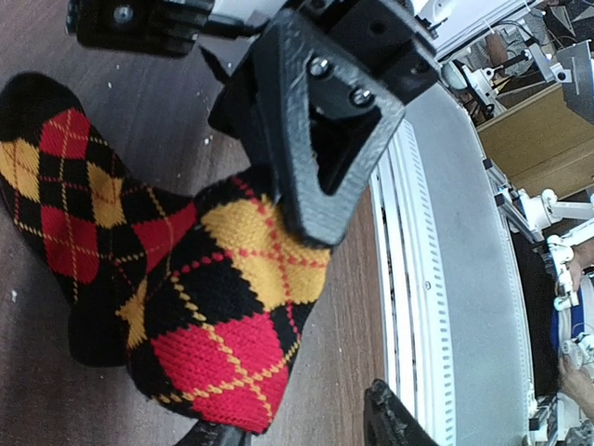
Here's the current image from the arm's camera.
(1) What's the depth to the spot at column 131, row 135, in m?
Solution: 0.187 m
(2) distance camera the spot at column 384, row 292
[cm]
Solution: 29.6 cm
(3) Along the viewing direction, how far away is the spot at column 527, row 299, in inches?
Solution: 25.3 in
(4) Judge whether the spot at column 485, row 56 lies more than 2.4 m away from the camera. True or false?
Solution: False
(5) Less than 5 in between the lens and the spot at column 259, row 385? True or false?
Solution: True
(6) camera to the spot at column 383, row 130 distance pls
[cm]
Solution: 11.1 cm
